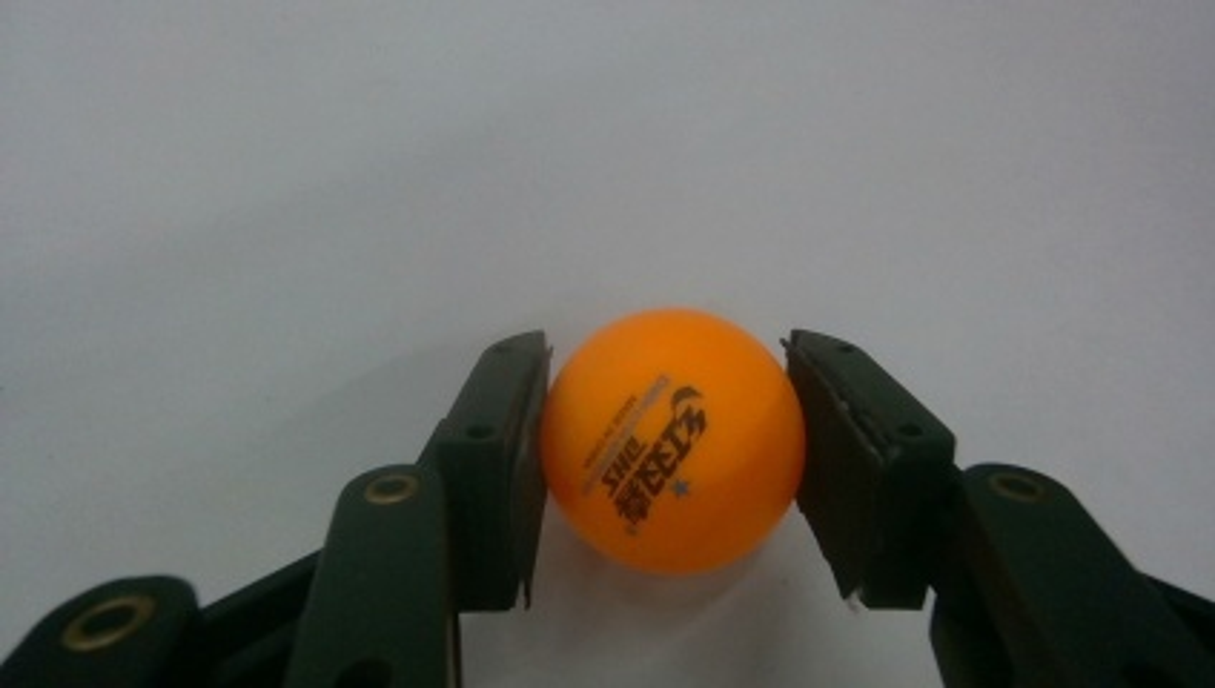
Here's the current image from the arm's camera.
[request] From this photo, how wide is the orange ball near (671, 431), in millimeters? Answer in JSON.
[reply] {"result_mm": 35}
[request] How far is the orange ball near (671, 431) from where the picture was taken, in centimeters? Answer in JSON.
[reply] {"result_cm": 7.8}
